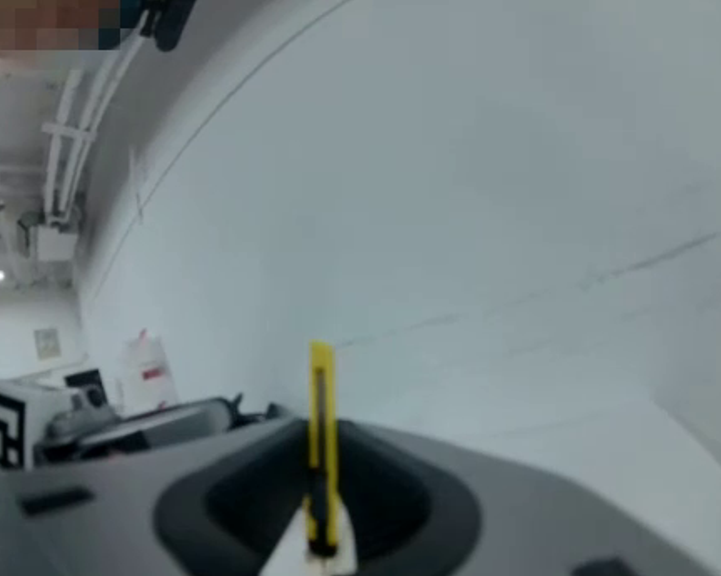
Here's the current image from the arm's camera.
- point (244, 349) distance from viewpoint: 86.9cm
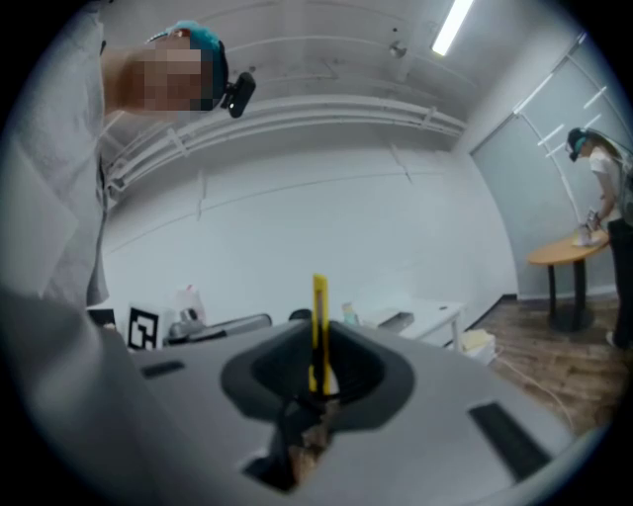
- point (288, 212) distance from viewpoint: 138.3cm
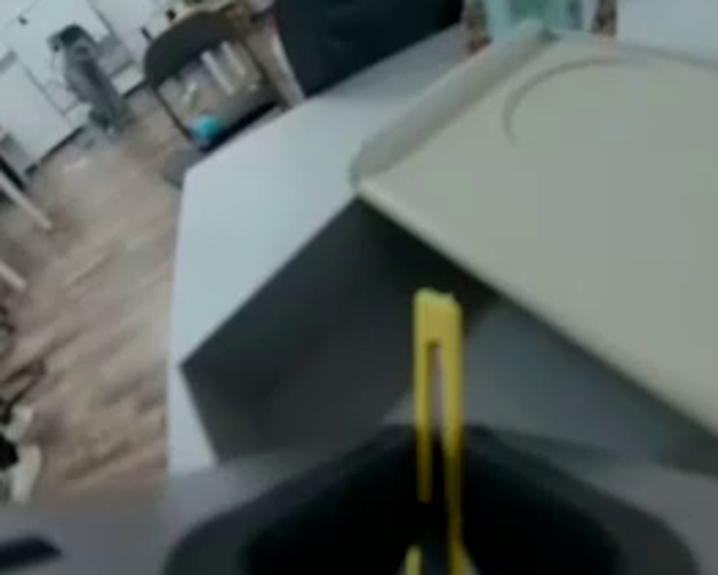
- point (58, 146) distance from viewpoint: 464.0cm
